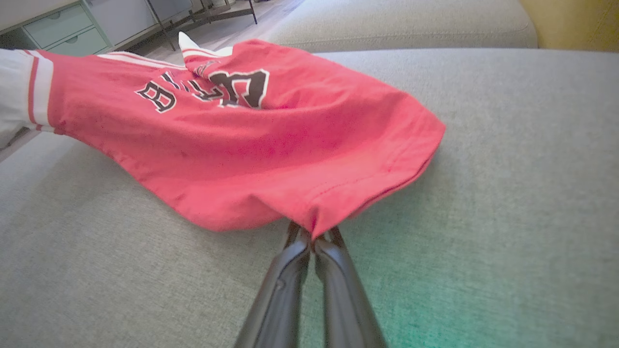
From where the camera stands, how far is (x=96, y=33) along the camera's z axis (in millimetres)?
1622

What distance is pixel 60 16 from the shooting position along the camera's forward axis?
4.597 feet

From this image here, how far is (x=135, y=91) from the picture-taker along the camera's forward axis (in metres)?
0.224

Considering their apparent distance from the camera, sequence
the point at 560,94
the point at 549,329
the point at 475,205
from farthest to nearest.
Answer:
1. the point at 560,94
2. the point at 475,205
3. the point at 549,329

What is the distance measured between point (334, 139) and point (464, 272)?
105mm

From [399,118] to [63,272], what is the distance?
0.256 m

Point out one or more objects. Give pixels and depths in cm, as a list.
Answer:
- garment (232, 135): 16.7 cm

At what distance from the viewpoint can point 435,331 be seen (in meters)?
0.098

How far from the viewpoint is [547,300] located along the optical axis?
0.095 metres

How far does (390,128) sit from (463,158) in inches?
1.89

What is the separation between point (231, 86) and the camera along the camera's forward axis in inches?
8.23

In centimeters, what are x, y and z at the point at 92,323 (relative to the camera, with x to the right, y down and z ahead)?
(-13.0, 7.8, 13.6)

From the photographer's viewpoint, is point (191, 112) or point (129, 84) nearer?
point (191, 112)

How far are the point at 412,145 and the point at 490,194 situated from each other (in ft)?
0.162

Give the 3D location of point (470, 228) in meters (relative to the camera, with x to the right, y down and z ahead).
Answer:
(0.081, 0.018, 0.119)

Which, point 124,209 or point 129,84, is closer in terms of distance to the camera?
point 124,209

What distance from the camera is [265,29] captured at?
1.829 m

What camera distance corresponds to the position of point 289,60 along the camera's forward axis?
0.208 m
